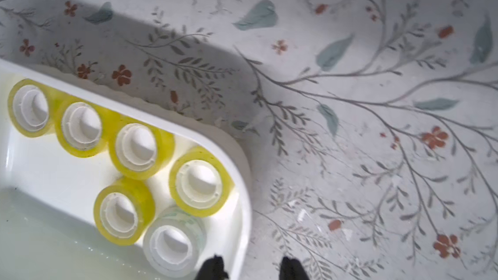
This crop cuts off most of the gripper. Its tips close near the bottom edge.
How far does the arm still need to advance before the fingertips are even with the tape roll seen at <175, 236>? Use mm.
Answer: ~115 mm
What's the horizontal offset of the tape roll seen at <175, 236> from the tool tip in this view? Use mm.
Answer: 70 mm left
